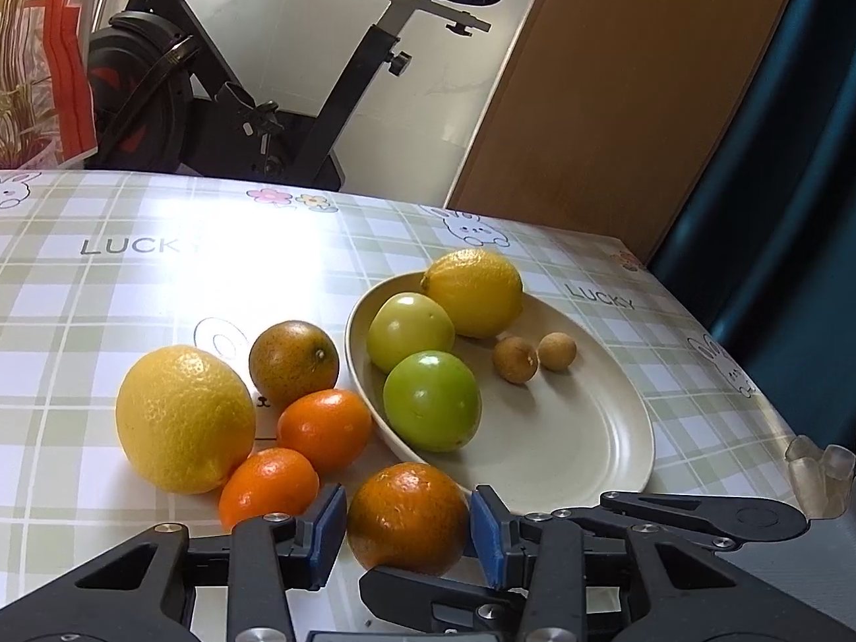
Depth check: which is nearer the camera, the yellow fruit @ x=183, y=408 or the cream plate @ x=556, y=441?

I'd say the yellow fruit.

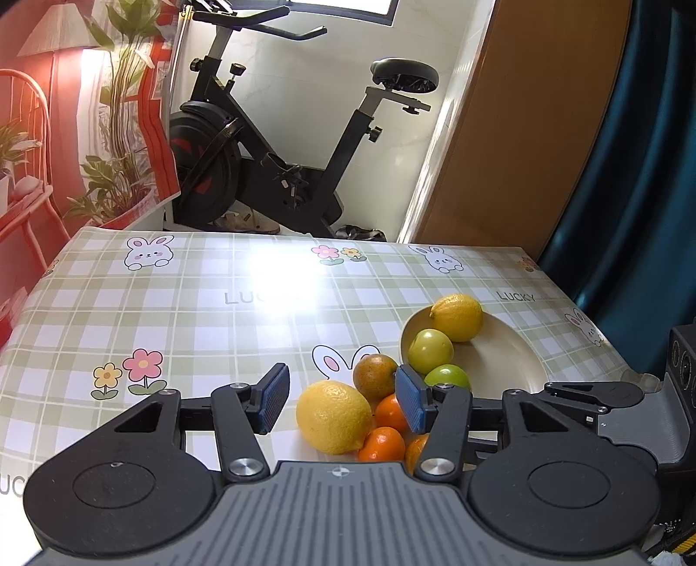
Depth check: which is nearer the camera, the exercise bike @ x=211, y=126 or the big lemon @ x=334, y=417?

I'd say the big lemon.

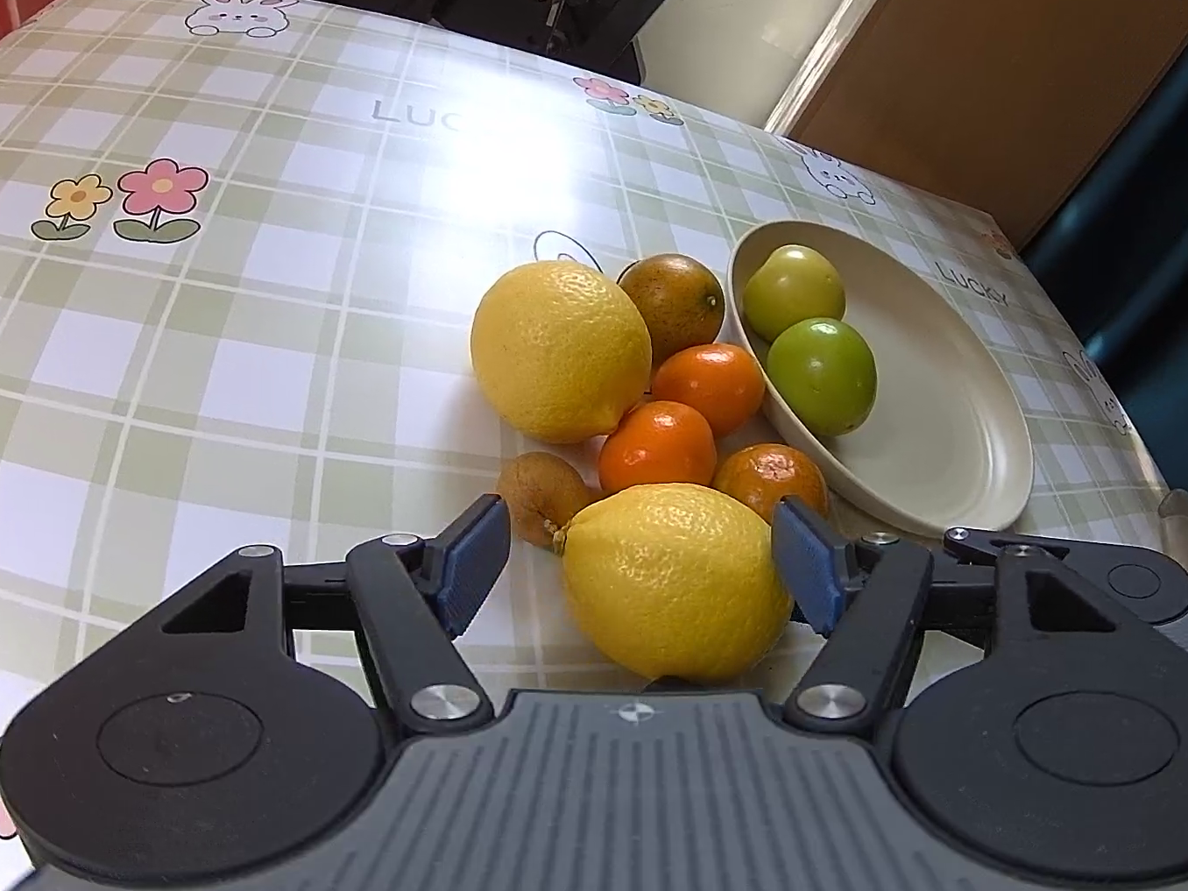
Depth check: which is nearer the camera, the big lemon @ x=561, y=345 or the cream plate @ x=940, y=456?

I'd say the big lemon.

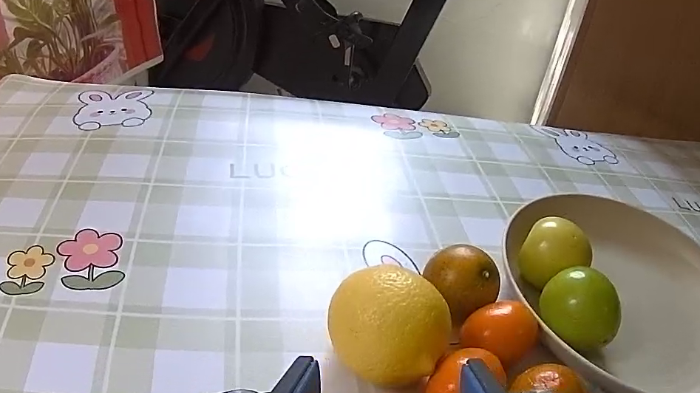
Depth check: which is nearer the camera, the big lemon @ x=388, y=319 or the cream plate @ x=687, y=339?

I'd say the big lemon.

